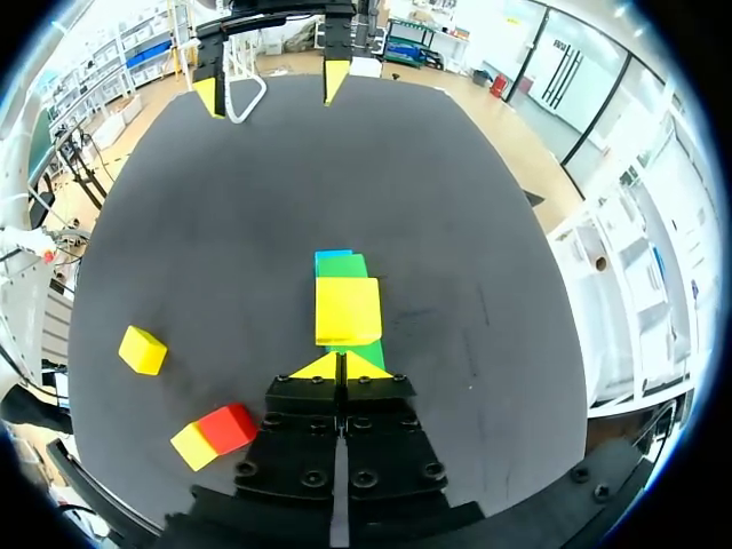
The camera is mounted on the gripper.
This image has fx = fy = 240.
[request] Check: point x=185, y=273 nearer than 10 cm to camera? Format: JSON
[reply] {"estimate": false}
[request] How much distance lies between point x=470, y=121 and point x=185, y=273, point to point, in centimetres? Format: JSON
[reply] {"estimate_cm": 55.5}
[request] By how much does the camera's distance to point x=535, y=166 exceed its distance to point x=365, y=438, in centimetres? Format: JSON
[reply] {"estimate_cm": 177.2}
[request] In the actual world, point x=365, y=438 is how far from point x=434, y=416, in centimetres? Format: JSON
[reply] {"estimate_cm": 13.7}
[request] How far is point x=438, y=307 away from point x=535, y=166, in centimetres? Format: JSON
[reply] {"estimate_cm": 271.1}
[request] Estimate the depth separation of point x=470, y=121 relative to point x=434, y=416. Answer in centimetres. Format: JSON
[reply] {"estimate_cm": 23.7}
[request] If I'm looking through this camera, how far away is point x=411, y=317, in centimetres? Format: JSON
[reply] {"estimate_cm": 19.7}
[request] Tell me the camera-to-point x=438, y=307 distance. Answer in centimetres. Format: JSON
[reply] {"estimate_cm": 20.4}
